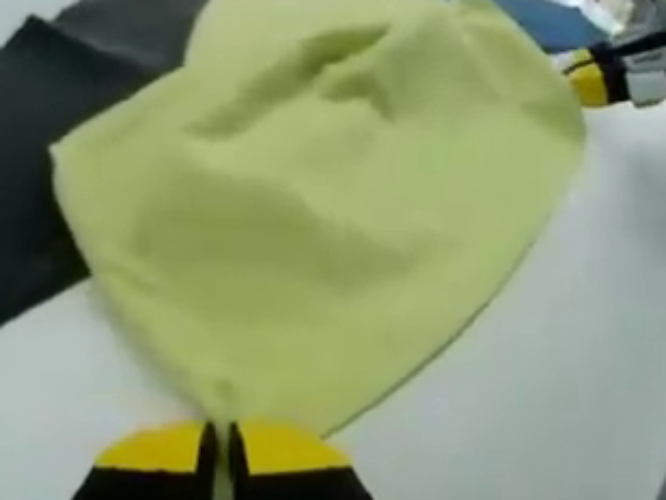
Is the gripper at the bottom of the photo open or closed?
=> Nearly closed, pinching the cloth
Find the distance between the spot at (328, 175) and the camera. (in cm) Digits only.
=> 17.4
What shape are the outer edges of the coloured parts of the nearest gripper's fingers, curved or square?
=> Curved
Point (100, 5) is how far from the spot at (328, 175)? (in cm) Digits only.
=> 16.9
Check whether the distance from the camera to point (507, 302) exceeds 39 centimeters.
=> No.
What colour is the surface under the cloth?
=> The surface under the cloth is white.
